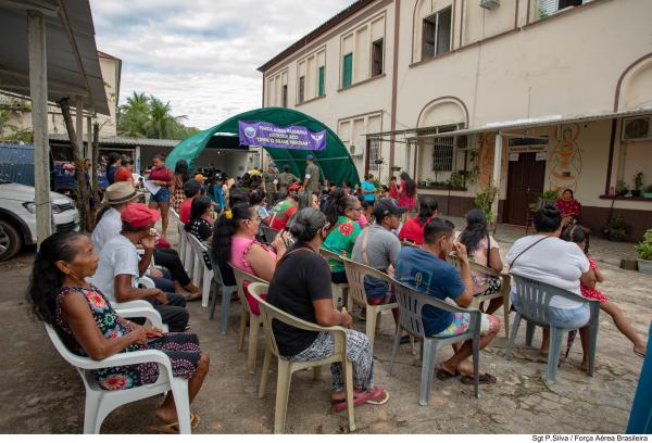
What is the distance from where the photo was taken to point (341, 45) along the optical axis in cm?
1750

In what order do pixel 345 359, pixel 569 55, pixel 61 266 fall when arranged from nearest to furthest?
pixel 61 266
pixel 345 359
pixel 569 55

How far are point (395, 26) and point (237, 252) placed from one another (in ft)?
44.9

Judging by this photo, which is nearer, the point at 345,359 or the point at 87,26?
the point at 345,359

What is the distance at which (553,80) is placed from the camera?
9734mm

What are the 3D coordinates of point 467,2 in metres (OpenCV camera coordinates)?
(4.11, -6.35, 11.78)

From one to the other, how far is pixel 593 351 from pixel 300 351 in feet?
7.75

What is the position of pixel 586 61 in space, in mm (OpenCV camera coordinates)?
(5822, -3586, 9086)

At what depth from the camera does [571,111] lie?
30.8 ft

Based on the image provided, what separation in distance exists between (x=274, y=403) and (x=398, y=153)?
1297cm

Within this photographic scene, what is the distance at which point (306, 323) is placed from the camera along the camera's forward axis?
228cm

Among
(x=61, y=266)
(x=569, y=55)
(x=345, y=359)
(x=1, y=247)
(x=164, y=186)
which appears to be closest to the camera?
(x=61, y=266)

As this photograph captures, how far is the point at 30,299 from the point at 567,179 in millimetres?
11020

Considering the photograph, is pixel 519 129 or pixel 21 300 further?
pixel 519 129

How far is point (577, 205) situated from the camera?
8266 mm

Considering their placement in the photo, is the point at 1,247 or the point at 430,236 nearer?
the point at 430,236

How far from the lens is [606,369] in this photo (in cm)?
331

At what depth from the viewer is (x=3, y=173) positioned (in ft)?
27.7

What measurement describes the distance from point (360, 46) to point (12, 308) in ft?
50.6

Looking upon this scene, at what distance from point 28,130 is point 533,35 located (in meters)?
18.7

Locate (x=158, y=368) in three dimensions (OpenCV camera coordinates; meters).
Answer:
(-0.87, 0.76, 2.10)

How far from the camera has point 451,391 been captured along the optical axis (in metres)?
2.89

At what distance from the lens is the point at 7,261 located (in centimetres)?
598
